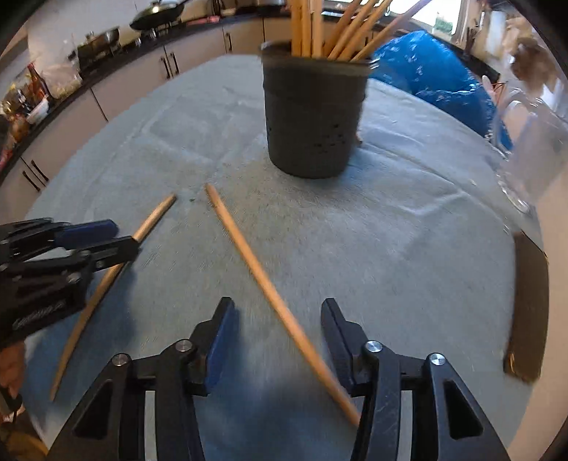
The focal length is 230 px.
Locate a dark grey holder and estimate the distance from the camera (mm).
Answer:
(314,127), 143 mm

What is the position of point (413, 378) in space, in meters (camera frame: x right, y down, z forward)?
(0.051, 0.056, 0.061)

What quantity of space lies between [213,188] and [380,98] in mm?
279

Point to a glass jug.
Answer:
(529, 145)

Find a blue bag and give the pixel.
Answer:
(434, 76)

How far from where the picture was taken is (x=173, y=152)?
0.207 m

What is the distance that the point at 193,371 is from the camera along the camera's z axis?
0.211ft

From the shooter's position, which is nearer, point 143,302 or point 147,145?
point 143,302

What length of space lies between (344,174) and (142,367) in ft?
0.628

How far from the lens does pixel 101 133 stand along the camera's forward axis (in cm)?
25.7

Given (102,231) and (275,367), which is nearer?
(275,367)

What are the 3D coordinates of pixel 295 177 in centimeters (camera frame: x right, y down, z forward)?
(1.0, -4.4, 18.2)

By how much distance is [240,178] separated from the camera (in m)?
0.182

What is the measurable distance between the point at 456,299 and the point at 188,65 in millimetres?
1316

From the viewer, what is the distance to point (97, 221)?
0.139m

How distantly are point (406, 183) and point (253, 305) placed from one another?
0.166 m

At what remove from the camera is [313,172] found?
176 mm

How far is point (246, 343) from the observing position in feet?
0.387

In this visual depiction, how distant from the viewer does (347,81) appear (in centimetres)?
11.3

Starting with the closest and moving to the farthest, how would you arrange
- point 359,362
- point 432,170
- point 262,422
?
point 359,362 → point 262,422 → point 432,170
